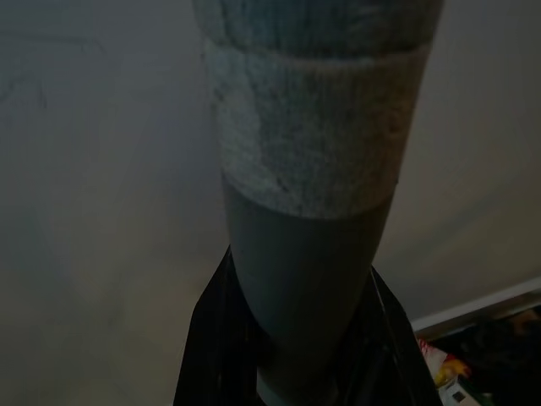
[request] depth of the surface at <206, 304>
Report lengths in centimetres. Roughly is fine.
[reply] 7 centimetres.
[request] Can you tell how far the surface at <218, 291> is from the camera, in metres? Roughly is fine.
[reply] 0.07 metres.
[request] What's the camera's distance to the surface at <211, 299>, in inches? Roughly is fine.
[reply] 3 inches.
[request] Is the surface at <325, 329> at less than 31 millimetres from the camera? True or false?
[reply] False.
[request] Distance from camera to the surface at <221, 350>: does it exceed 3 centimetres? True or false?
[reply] True.
